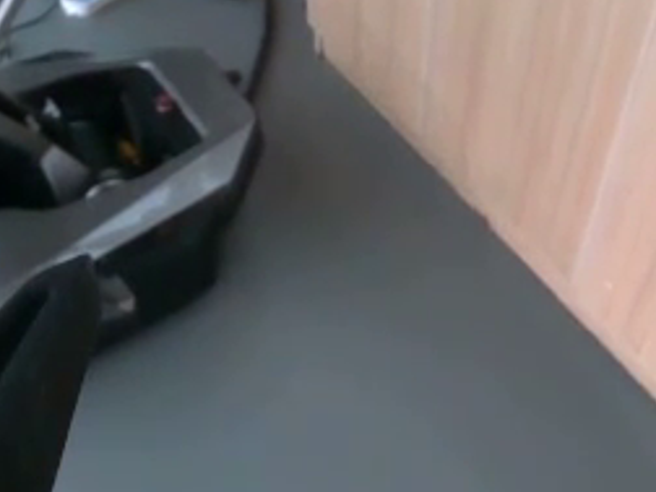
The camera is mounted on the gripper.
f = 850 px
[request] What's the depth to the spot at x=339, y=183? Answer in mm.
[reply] The camera is 1372 millimeters from the spot at x=339, y=183.
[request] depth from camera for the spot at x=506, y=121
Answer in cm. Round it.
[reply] I'd say 116 centimeters.
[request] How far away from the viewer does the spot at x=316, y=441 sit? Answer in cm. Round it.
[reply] I'd say 107 centimeters.
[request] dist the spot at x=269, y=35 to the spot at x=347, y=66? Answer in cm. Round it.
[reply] About 21 centimeters.
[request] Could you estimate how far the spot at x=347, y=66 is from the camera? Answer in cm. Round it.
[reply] Roughly 149 centimeters from the viewpoint.
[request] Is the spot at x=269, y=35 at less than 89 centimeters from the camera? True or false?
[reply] False.
